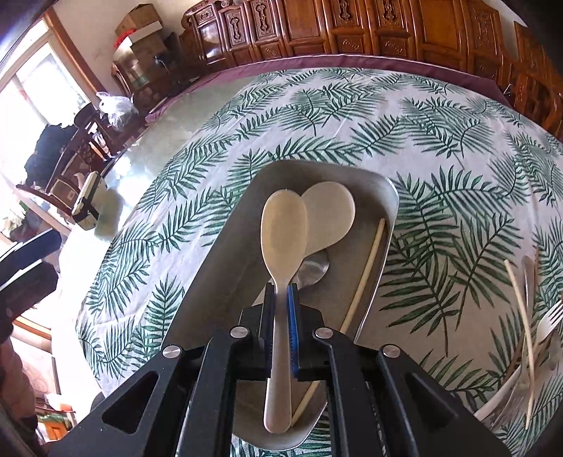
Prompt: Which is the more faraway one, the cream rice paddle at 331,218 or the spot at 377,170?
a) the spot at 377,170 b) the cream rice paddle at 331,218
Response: a

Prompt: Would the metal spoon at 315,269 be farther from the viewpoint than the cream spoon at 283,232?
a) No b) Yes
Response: b

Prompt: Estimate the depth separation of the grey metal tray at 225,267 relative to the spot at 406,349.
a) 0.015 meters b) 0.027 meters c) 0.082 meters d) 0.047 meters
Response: d

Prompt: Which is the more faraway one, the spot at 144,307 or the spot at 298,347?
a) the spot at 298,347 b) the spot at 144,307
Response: b

